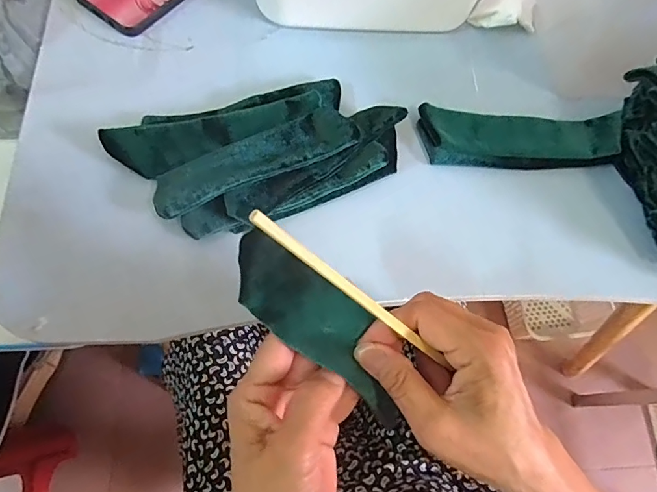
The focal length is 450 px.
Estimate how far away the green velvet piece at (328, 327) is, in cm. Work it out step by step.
Edges: (240, 278), (398, 410)
Physical size ≈ 12.1 cm
Size in the image = √((398 − 240)² + (410 − 278)²) = 206 px
Depth = focal length × physical size / size in the image = 450 × 12.1 / 206 = 26.4 cm
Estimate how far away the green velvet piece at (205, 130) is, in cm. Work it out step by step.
Edges: (109, 156), (341, 88)
Physical size ≈ 20.7 cm
Size in the image = √((341 − 109)² + (156 − 88)²) = 242 px
Depth = focal length × physical size / size in the image = 450 × 20.7 / 242 = 38.5 cm
